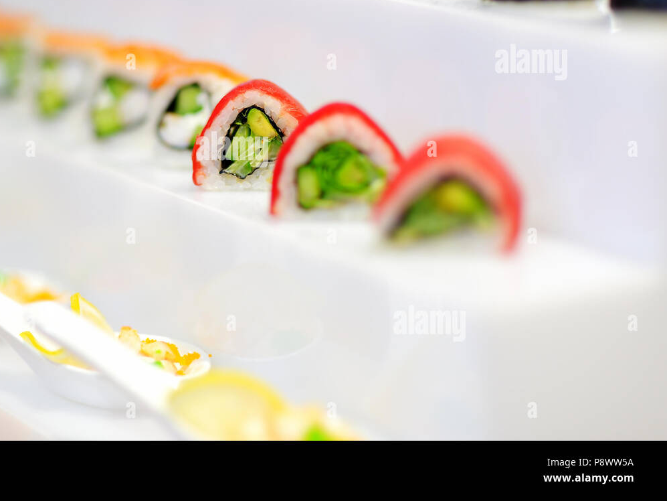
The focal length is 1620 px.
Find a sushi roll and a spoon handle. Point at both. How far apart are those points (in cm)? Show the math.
Sushi roll: pixel (450, 195), depth ≈ 50.6 cm
Spoon handle: pixel (105, 355), depth ≈ 55.3 cm
Offset in the image plane ≈ 12.4 cm
Depth offset = 55.3 - 50.6 = 4.7 cm
Distance = √(offset in the image plane² + depth offset²) = √(12.4² + 4.7²) = 13.3 cm
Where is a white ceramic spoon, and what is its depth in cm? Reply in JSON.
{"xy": [23, 320], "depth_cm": 61.1}
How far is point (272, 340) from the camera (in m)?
0.59
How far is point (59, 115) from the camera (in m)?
0.78
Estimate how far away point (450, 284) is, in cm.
50.8
